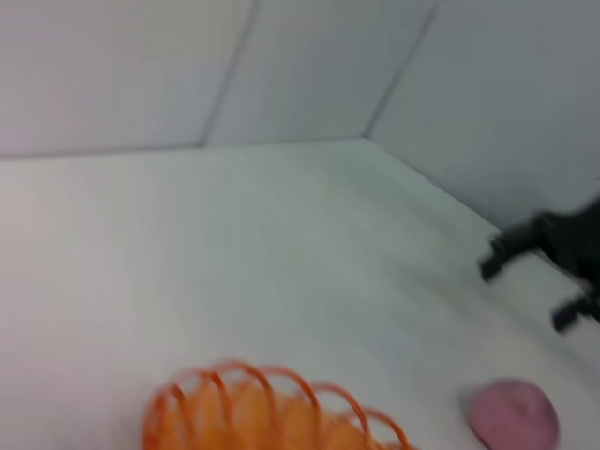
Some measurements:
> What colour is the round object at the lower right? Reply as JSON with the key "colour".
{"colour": "pink"}
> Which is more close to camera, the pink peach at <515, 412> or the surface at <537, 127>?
pink peach at <515, 412>
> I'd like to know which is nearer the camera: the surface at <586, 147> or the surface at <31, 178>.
surface at <31, 178>
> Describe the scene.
A blurry view shows a pale surface with light grey panels behind it and to the right. An orange basket with a looped rim is partly visible at the bottom, and a rounded pink object sits to its right. A dark object, possibly part of a gripper, reaches in from the right edge.
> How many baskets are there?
One basket
